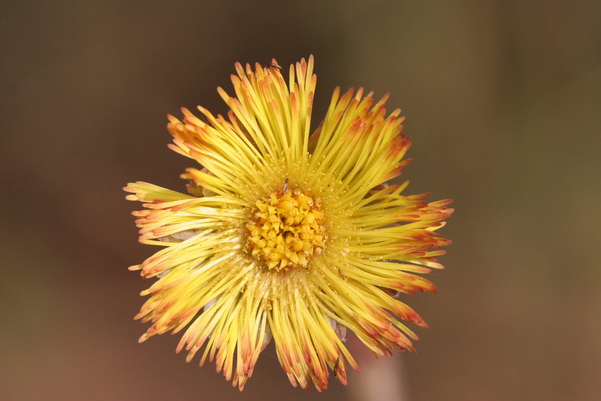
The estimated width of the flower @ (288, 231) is 25 millimetres.
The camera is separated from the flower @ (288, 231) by 34 millimetres.
